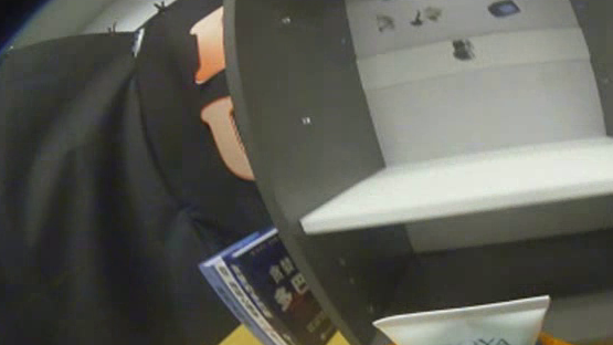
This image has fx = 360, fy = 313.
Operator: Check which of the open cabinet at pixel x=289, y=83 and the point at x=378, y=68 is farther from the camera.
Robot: the point at x=378, y=68
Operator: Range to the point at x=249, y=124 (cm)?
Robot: around 37.4 centimeters
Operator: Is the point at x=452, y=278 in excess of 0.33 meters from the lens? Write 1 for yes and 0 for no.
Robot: 1
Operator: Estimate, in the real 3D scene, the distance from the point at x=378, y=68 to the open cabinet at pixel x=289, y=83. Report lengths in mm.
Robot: around 240 millimeters
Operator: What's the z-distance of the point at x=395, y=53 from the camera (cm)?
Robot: around 60.0 centimeters
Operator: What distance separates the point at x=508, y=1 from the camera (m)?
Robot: around 0.491 meters
